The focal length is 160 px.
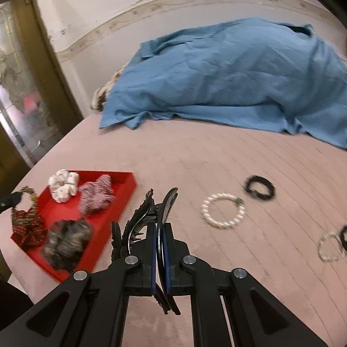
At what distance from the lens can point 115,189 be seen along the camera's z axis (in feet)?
1.066

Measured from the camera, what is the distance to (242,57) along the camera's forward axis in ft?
1.207

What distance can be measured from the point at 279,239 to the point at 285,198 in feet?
0.271

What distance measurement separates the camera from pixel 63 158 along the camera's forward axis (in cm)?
50.8

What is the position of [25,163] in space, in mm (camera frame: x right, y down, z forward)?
(-947, -85, 739)

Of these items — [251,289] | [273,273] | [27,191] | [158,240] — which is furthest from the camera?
[27,191]

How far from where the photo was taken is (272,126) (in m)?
0.407

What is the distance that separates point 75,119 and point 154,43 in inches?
32.85

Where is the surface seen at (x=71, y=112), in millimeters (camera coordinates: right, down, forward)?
(-771, -490, 1029)

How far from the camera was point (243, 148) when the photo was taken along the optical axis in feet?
1.187

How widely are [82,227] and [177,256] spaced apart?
18.3cm

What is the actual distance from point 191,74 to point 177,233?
0.471 metres

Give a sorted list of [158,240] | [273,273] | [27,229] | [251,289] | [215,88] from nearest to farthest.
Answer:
[251,289]
[158,240]
[273,273]
[27,229]
[215,88]

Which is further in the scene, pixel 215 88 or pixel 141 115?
pixel 141 115

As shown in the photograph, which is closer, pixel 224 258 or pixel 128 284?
pixel 128 284

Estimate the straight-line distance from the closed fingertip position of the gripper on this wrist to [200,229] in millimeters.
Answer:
127

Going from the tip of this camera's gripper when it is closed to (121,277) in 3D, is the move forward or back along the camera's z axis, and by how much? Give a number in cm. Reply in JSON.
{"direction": "back", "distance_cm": 6.5}

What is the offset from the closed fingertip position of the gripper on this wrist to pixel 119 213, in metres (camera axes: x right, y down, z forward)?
(-0.082, 0.024, 0.142)

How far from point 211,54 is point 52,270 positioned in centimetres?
69.1

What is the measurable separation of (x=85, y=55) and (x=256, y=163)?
4.062ft

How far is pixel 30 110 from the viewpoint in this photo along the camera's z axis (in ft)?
2.318

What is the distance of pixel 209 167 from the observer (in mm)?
334

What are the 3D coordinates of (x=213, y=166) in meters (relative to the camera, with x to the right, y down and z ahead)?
(0.084, -0.016, 0.335)

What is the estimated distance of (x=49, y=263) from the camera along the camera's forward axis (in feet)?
0.559

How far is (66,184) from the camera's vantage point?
0.323 metres

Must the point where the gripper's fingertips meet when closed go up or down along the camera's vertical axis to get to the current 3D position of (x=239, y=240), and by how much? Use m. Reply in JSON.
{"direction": "down", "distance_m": 0.049}

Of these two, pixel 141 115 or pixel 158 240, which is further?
pixel 141 115
